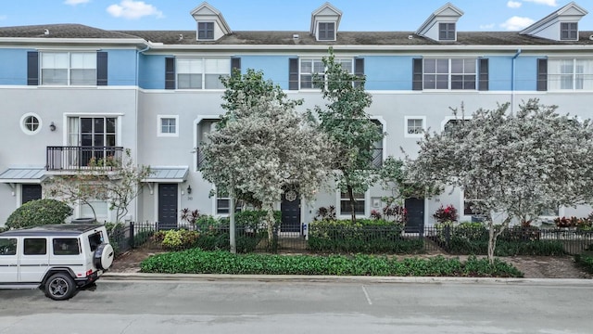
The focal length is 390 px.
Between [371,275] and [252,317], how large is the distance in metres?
4.36

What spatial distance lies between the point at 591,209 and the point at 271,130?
16608mm

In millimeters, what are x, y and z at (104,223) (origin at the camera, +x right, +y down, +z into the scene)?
(-8212, 2394, 16609)

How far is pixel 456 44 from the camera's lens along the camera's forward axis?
19.1m

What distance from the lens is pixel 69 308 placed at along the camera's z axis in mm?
8797

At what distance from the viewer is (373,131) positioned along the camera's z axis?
1561 centimetres

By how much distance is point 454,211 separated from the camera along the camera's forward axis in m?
18.3

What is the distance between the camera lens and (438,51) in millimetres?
18500

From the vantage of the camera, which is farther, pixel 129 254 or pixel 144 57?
pixel 144 57

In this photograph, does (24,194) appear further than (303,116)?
Yes

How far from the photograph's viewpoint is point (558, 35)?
64.4 feet

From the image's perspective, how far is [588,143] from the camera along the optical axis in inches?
432

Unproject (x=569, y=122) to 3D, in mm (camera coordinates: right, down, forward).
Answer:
(8651, -1395, 12328)

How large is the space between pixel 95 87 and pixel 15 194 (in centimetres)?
613

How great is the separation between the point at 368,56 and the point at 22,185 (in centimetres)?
1720

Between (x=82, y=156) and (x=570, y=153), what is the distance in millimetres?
18561

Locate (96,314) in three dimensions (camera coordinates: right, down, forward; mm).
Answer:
(-4341, 3193, 8453)

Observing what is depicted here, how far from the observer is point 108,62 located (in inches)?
706

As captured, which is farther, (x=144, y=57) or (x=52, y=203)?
(x=144, y=57)

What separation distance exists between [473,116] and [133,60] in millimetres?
14629

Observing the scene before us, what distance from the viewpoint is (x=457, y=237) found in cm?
1459

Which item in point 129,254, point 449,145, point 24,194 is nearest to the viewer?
point 449,145

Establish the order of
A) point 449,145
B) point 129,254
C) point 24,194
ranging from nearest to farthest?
1. point 449,145
2. point 129,254
3. point 24,194
